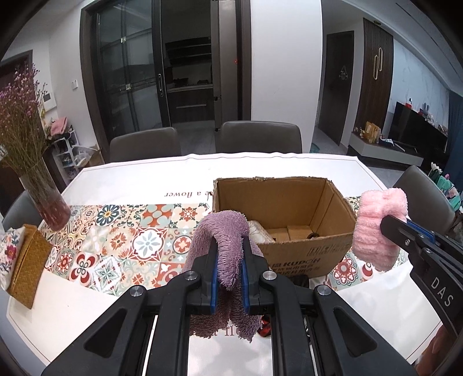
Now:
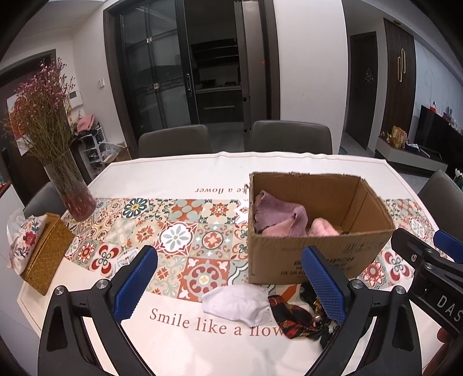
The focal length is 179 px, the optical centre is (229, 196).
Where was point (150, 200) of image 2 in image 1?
[122, 206]
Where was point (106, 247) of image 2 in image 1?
[83, 256]
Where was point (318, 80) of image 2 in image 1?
[291, 79]
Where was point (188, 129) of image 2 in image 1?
[157, 132]
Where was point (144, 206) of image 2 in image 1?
[116, 213]
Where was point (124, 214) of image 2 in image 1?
[98, 222]
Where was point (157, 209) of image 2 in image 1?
[129, 215]
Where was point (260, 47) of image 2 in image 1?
[233, 46]
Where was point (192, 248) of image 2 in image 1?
[164, 254]
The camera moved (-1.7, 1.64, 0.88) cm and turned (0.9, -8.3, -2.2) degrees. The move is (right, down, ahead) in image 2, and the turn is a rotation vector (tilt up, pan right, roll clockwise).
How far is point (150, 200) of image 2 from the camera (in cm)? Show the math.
Same point in image 1: (122, 206)
Lens distortion: too large to triangulate
Estimated depth ~ 54.1 cm
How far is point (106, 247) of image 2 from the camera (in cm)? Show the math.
Same point in image 1: (83, 256)
Lens distortion: too large to triangulate
Estimated depth ~ 39.5 cm
